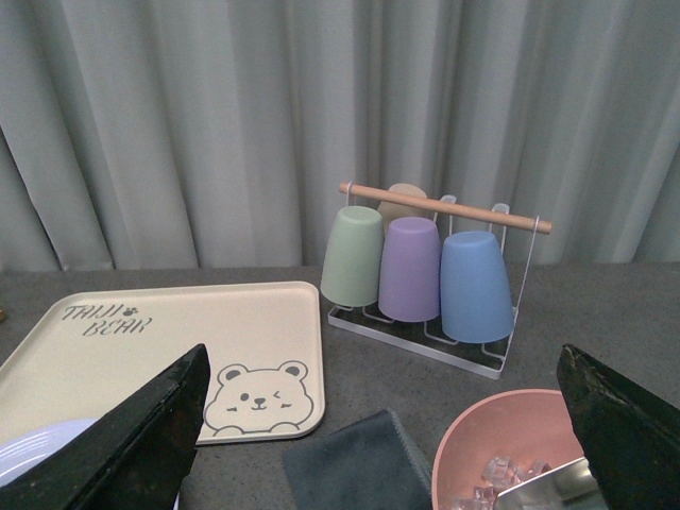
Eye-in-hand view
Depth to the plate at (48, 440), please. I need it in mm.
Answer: 388
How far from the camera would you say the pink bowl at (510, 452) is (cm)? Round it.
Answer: 36
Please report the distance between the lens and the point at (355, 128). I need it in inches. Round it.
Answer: 24
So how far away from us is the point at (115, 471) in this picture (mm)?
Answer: 65
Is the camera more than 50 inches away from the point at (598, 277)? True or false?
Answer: False.
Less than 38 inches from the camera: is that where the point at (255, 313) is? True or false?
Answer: True.
